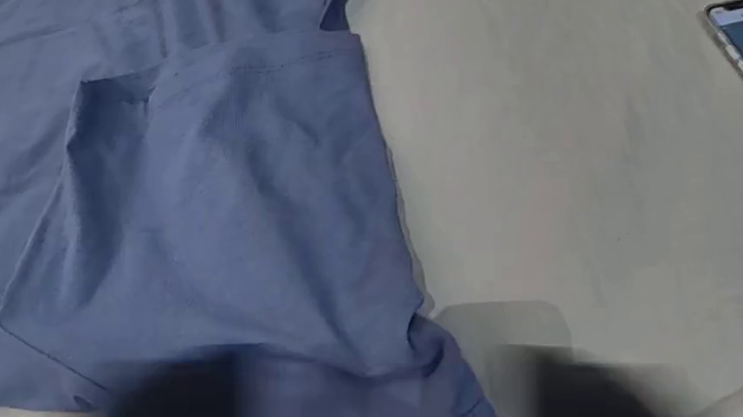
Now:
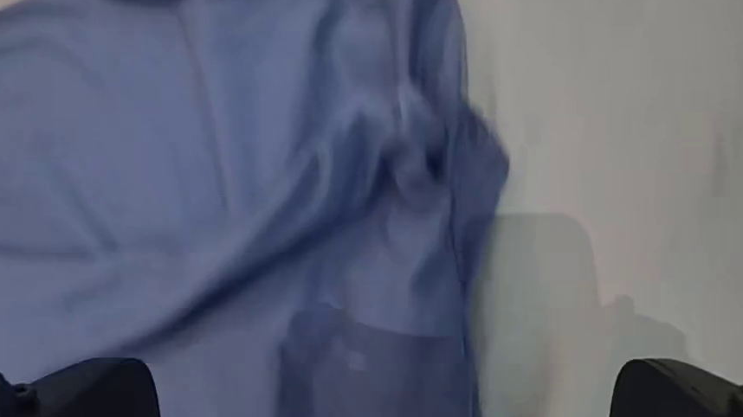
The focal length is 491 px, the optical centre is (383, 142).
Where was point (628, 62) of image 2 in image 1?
[538, 50]
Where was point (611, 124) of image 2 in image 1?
[526, 99]
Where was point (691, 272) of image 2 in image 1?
[619, 218]
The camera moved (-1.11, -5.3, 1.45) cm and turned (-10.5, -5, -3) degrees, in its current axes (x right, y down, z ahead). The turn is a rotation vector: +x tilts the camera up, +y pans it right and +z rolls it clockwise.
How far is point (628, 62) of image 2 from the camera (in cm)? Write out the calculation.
Match in image 1: (538, 50)
Lens distortion: too large to triangulate
Depth by eye: about 23.0 cm
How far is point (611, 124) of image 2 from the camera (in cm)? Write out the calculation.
Match in image 1: (526, 99)
Lens distortion: too large to triangulate
Depth by eye: about 21.9 cm
